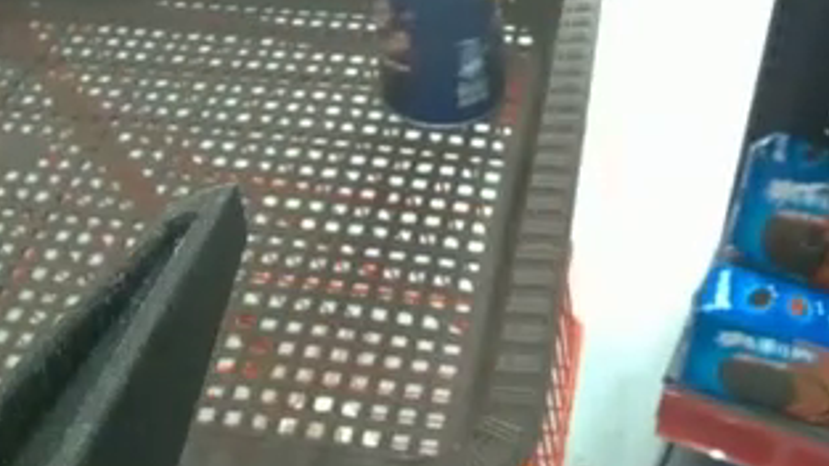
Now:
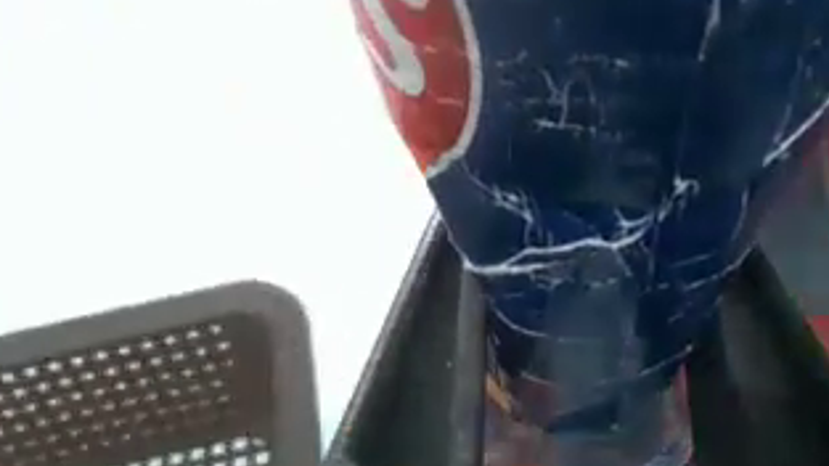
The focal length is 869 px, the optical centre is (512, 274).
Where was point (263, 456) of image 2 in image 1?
[527, 39]
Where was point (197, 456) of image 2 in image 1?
hidden
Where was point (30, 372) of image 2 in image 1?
out of view
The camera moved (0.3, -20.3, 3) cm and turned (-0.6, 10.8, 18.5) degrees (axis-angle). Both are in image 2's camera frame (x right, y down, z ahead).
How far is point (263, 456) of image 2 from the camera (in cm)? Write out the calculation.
Same point in image 1: (527, 39)
Lens distortion: small
Corrected for the turn = (527, 39) rotated by (0.6, -10.8, -18.5) degrees = (285, 58)
Disparity in y = 58 - 456 = -398 px
Pixels from centre = 58 - 274 = -216 px
Depth = (focal length * move down - pixels from centre * move ahead) / disparity = (869 * (-20.3) - (-216) * 3) / (-398) = (-17640.7 - (-648)) / (-398) = -16992.7 / (-398) = 42.7 cm
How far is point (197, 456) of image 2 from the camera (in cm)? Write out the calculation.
Same point in image 1: hidden, so can't triangulate
Depth ≈ 42.8 cm
